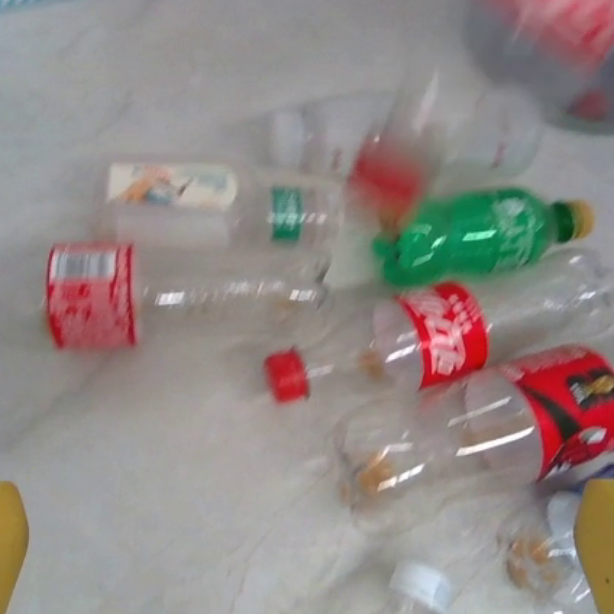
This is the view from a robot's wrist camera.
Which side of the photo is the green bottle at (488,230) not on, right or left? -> Left
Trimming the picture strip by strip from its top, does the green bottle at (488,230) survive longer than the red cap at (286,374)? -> No
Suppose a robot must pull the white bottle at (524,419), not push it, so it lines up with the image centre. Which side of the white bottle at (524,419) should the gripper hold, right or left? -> Left
